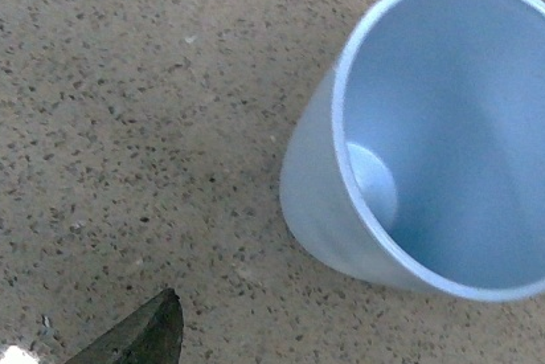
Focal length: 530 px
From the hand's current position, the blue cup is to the right.
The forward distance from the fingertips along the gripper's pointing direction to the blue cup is 10 cm.
